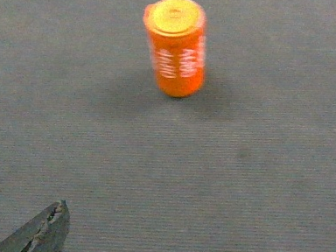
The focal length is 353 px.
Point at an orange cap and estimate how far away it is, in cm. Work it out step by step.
Pixel: (175, 46)
Edges: (150, 53), (205, 41)
Size in the image = √((205 − 150)² + (53 − 41)²) = 56 px
Actual size ≈ 4.3 cm
Distance from the camera = focal length × actual size ÷ size in the image = 353 × 4.3 ÷ 56 = 27.1 cm
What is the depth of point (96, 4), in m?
0.38
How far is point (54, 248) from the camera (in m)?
0.09
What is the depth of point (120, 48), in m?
0.34
